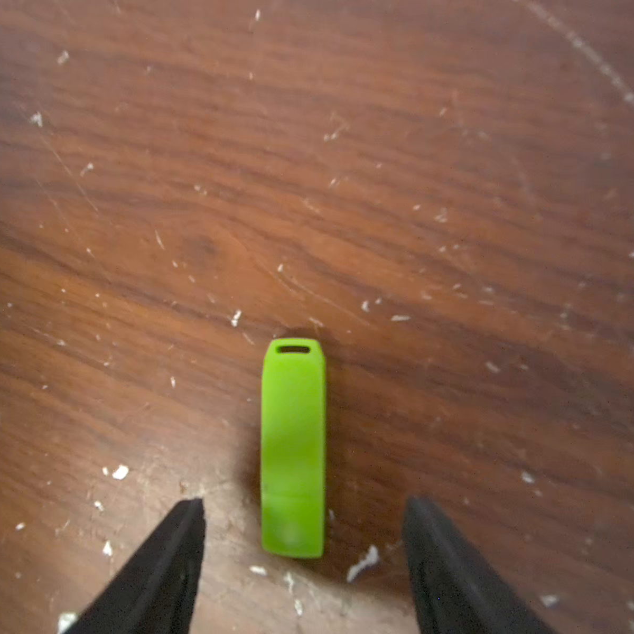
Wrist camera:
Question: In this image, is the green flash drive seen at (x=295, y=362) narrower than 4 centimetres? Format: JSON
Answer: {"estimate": true}

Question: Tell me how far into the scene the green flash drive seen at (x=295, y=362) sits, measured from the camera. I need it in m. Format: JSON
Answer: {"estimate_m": 0.104}

